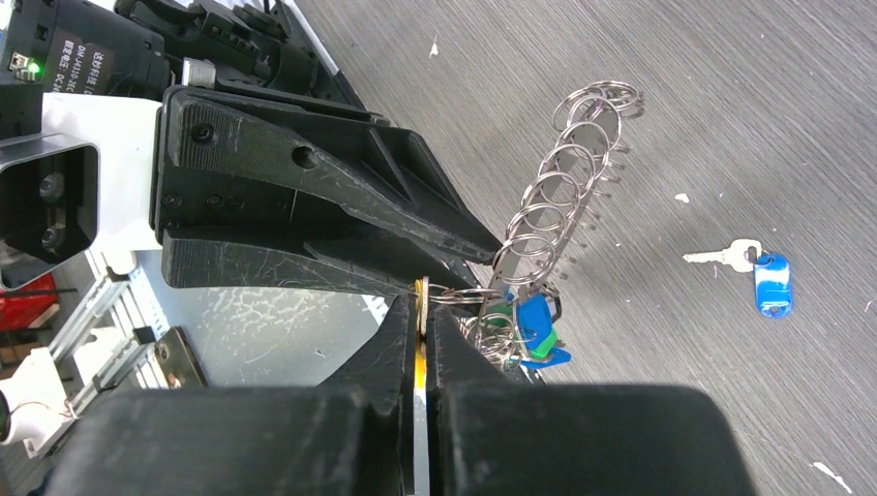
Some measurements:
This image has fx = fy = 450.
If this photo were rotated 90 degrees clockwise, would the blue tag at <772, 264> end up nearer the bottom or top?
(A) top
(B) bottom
(B) bottom
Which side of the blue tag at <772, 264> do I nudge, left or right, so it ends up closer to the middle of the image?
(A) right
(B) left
(A) right
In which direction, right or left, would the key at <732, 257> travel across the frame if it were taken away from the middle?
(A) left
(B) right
(B) right
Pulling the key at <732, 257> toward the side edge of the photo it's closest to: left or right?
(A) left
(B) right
(B) right
